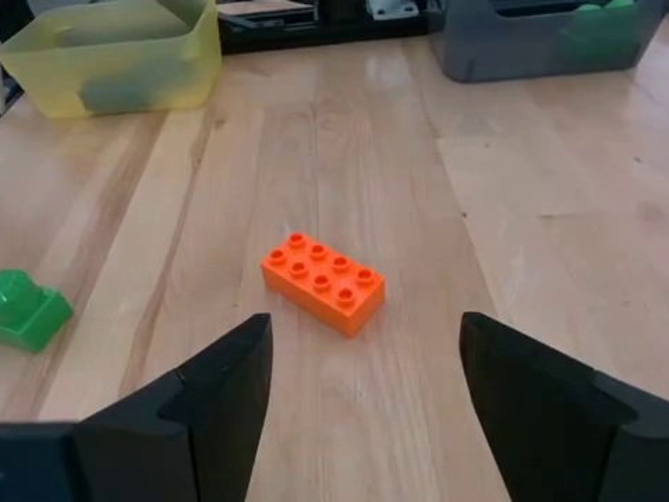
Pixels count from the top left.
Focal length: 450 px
- farther from camera: the surface at (35, 260) or the surface at (163, 385)? Use a full sentence.
- Out of the surface at (35, 260) and the surface at (163, 385), the one further from the camera is the surface at (35, 260).
- How far does the camera sit from the surface at (650, 262)? Round it. Use a full sentence.
- Measured from the camera, the surface at (650, 262) is 0.25 m away.
- Give me the range from the camera to the surface at (588, 130). Round it. Use a full sentence.
- The camera sees the surface at (588, 130) at a depth of 0.35 m.
